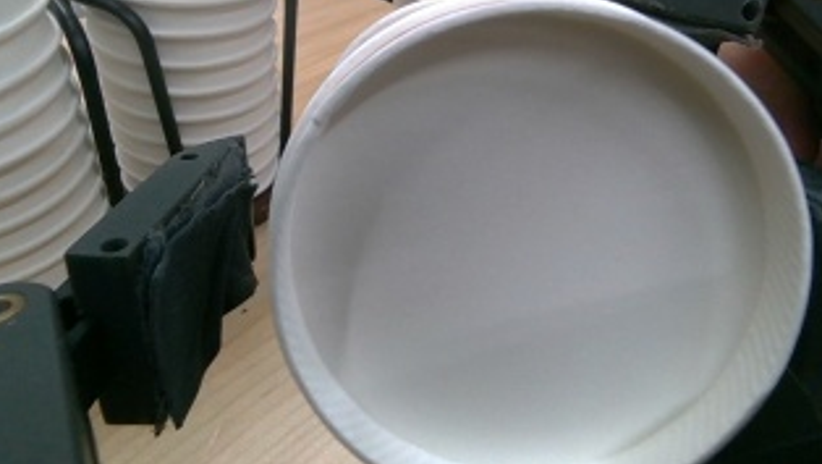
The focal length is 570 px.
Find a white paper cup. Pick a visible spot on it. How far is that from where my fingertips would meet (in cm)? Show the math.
Where the fingertips would meet: at (463, 197), depth ≈ 11.4 cm
White paper cup: at (540, 300), depth ≈ 8.2 cm
Forward = object depth − fingertip depth = 8.2 − 11.4 = -3.2 cm
Right of the fingertips ≈ 0.8 cm
Down from the fingertips ≈ 1.3 cm
Total distance = √(forward² + right² + down²) = √((-3.2)² + 0.8² + 1.3²) = 3.5 cm
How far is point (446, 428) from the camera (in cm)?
8.3
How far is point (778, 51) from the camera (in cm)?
10.3
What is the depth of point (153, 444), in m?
0.217
